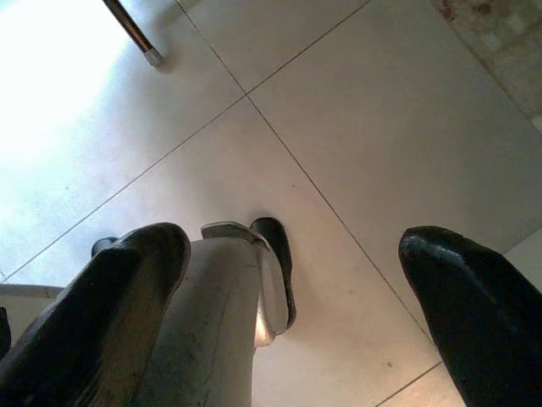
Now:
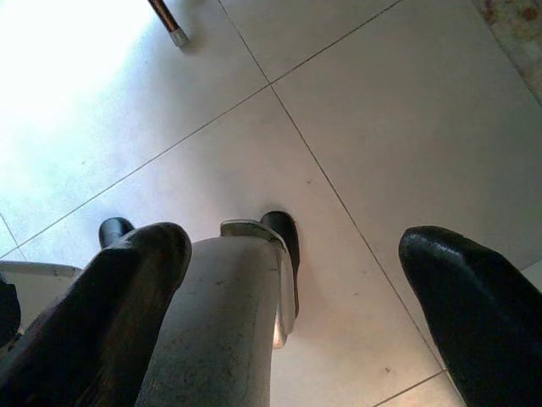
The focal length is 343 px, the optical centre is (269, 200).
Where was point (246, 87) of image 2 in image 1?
[223, 99]
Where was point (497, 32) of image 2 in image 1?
[457, 28]
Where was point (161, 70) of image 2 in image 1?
[138, 90]
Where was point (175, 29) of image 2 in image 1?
[149, 49]
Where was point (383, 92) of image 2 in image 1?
[356, 93]
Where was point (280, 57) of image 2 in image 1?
[254, 67]
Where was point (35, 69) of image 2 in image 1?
[12, 100]
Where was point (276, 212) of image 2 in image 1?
[264, 218]
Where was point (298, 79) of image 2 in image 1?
[273, 87]
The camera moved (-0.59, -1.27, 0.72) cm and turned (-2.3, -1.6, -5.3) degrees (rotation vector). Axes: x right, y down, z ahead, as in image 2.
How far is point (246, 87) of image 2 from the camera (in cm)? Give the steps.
Same point in image 1: (223, 99)
Lens distortion: small
With the camera's turn undone = (223, 99) rotated by (2.3, 1.6, 5.3) degrees = (242, 81)
Parallax in y = 81 - 87 = -6 px, too small to triangulate
Depth by eye ≈ 59.5 cm
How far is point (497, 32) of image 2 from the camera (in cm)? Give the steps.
Same point in image 1: (457, 28)
Lens distortion: small
With the camera's turn undone = (457, 28) rotated by (2.3, 1.6, 5.3) degrees = (490, 27)
Parallax in x = 490 - 497 = -7 px, too small to triangulate
Depth by eye ≈ 56.5 cm
